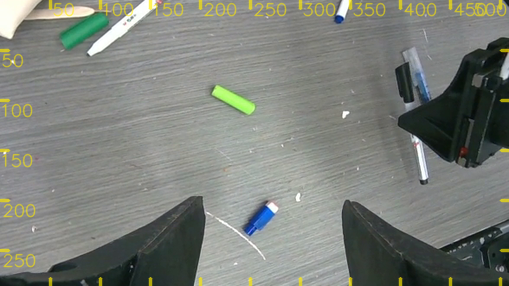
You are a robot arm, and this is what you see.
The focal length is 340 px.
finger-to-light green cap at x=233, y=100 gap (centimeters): 19.3
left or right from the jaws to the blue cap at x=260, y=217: left
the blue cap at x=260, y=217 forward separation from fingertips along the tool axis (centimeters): 9.0
